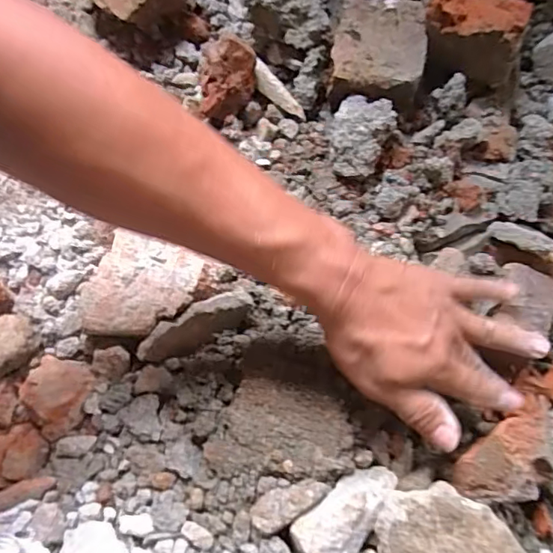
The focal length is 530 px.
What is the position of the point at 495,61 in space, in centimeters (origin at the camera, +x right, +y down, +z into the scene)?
(18.3, -17.8, 41.9)

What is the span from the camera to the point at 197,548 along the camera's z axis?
0.34m

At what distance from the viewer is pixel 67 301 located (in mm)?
425

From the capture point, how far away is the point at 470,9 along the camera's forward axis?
0.41 metres

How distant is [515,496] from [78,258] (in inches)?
14.12

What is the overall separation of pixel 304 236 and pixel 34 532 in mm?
257

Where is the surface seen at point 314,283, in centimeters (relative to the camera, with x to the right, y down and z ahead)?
(2.2, 0.4, 28.7)

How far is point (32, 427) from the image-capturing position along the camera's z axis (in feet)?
1.29

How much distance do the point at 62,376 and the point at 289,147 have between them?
0.826 feet

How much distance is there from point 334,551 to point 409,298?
161 millimetres

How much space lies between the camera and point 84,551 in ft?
1.11

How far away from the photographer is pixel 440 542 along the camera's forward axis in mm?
303

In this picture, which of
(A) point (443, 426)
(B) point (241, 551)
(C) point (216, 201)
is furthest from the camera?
(B) point (241, 551)

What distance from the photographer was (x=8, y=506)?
14.30 inches

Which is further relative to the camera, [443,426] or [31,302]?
[31,302]

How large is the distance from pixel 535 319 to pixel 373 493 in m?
0.17

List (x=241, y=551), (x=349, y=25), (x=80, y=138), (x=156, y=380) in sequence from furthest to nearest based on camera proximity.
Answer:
(x=349, y=25) > (x=156, y=380) > (x=241, y=551) > (x=80, y=138)

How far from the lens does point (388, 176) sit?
413mm

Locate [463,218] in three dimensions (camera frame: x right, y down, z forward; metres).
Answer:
(0.150, -0.046, 0.405)

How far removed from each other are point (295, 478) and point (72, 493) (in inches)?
5.72

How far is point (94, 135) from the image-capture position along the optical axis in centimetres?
24.5

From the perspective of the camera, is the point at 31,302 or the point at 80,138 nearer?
the point at 80,138

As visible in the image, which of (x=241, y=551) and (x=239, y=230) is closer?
(x=239, y=230)
